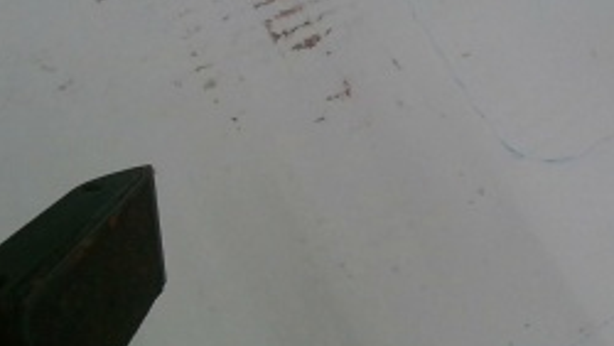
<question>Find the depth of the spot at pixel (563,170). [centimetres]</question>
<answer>About 25.9 centimetres.</answer>
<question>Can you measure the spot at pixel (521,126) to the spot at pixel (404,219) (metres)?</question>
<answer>The distance is about 0.082 metres.</answer>
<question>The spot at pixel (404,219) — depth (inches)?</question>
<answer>9.8 inches from the camera.</answer>
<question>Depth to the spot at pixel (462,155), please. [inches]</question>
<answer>Roughly 10.2 inches.</answer>
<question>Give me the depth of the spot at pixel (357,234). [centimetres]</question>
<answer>24.5 centimetres, roughly.</answer>
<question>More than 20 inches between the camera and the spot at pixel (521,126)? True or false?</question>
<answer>False</answer>
